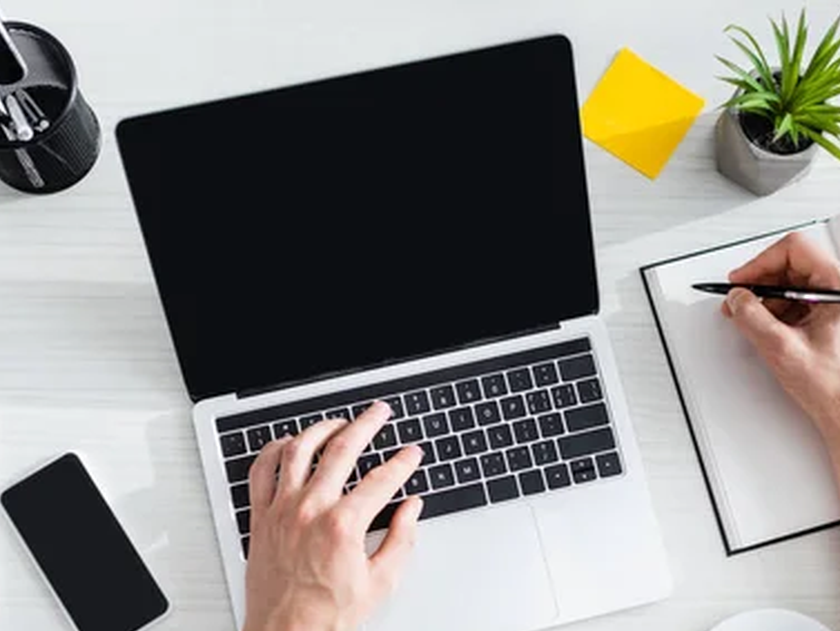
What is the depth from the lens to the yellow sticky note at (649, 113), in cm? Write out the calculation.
Opposite edges: (595, 85), (681, 143)
True span across the view ≈ 9.9 cm
Span in the image = sqrt((681 - 595)^2 + (143 - 85)^2) = 104 px
Focal length ≈ 1110 px
Distance from the camera = focal length * true span / span in the image = 1110 * 9.9 / 104 = 105.7 cm
